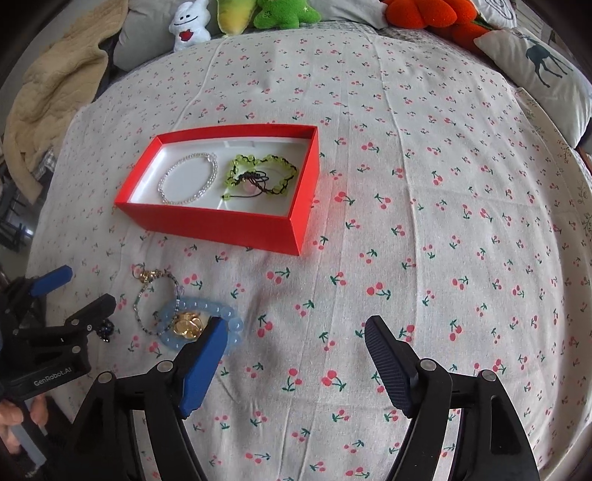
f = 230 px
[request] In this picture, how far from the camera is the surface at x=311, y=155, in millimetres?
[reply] 162
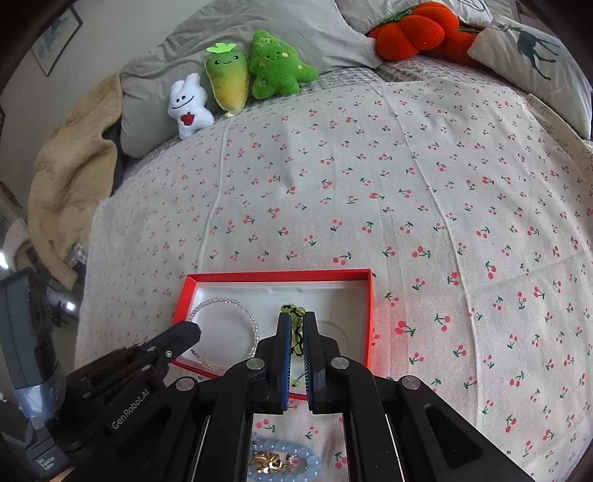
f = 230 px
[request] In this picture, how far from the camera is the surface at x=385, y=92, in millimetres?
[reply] 297
